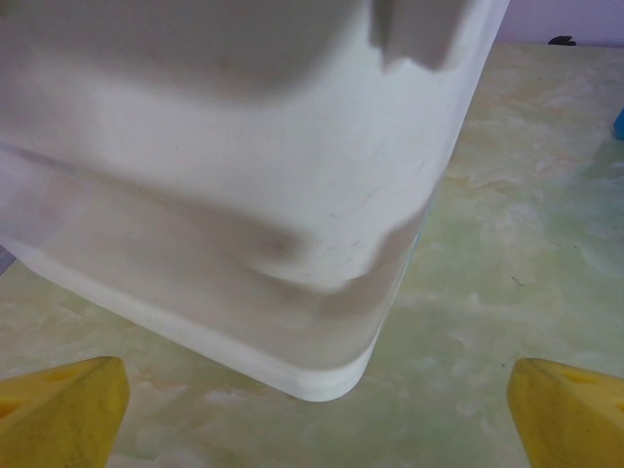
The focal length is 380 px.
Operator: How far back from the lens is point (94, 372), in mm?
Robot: 82 mm
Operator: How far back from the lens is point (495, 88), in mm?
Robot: 316 mm
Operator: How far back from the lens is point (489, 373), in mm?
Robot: 160 mm
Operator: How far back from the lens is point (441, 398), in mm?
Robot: 154 mm
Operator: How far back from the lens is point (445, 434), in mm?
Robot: 146 mm
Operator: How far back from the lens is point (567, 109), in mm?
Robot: 290 mm
